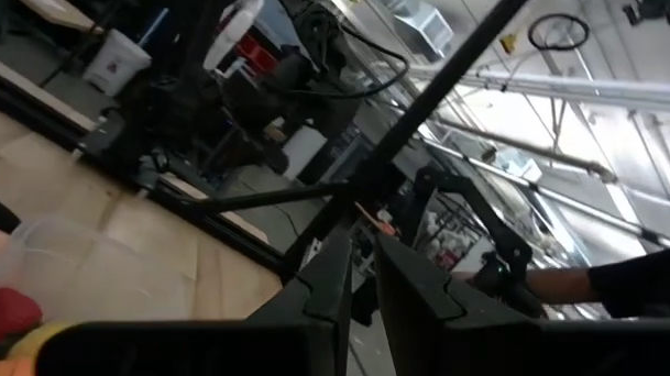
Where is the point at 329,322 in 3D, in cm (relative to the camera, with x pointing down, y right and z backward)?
(2.2, -0.1, -5.7)

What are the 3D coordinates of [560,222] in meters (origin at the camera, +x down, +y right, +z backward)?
(0.473, 3.065, -4.834)

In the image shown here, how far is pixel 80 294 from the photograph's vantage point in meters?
0.299

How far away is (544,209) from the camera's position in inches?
191.17

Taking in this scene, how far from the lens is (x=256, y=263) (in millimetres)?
733

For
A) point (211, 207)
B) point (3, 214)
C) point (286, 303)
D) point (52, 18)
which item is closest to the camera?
point (286, 303)

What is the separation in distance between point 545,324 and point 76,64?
371.4cm

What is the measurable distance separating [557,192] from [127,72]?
5.087 metres

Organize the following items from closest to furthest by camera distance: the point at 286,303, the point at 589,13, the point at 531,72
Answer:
the point at 286,303
the point at 589,13
the point at 531,72

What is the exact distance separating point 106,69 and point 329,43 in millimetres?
3112

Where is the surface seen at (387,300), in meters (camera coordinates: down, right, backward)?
(0.029, 0.013, -0.091)

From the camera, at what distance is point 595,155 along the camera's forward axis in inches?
156.64

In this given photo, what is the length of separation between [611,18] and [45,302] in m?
3.663

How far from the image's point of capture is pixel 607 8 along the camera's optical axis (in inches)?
104.84

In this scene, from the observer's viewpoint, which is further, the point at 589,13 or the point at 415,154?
the point at 415,154

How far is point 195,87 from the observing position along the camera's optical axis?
541 mm

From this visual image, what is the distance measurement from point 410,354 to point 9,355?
0.866 feet

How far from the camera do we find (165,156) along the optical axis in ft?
2.186

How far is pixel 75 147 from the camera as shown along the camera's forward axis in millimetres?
556

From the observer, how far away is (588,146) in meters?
4.002

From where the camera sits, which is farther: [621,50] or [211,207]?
[621,50]

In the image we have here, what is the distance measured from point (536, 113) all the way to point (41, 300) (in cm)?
477.4

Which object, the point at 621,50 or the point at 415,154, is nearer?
the point at 621,50
